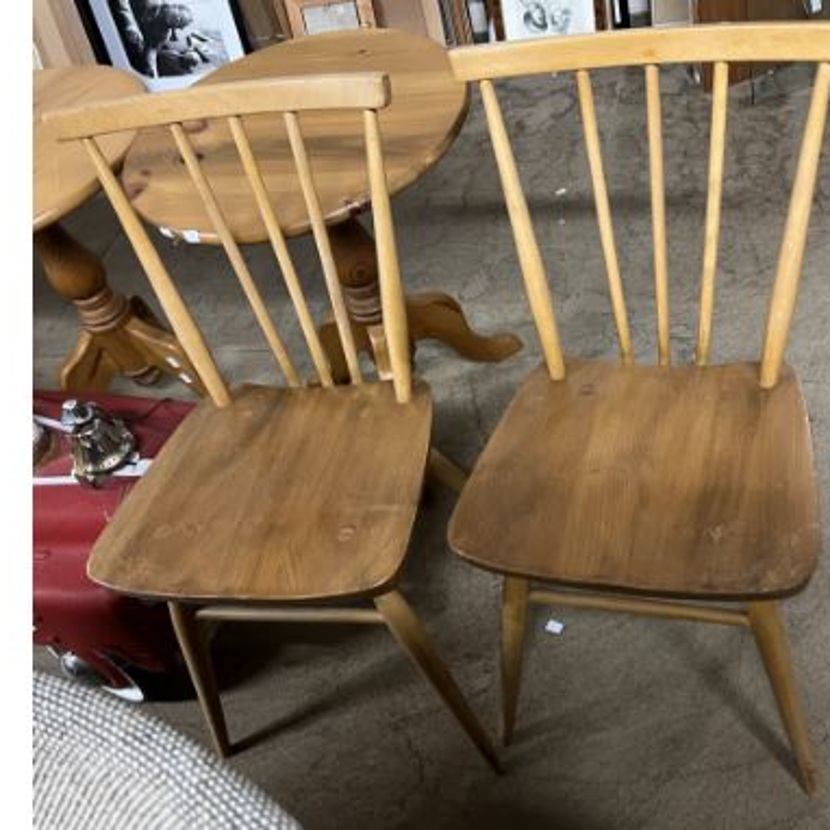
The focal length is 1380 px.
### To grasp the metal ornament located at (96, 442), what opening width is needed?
0.09 metres.

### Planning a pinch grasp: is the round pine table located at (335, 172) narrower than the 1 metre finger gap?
Yes.

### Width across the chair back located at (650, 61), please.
0.37 metres.

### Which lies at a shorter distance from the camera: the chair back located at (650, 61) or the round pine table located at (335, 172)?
The chair back.

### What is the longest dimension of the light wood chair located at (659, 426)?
0.72 metres.

